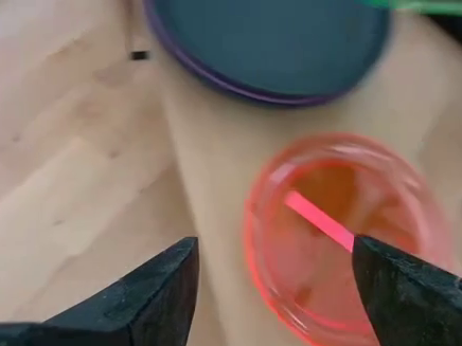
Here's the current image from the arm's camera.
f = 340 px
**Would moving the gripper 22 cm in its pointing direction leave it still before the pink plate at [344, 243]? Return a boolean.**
false

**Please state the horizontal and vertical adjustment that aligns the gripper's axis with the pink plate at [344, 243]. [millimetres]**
right by 62 mm, down by 66 mm

